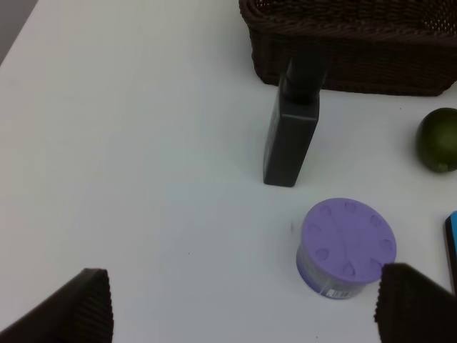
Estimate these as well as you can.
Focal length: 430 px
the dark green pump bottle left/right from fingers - Right by 5.0 centimetres
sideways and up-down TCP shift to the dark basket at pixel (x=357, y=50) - Right by 13.1 centimetres; up by 1.5 centimetres
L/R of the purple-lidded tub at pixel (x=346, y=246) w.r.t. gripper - Right
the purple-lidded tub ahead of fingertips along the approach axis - 19.3 centimetres
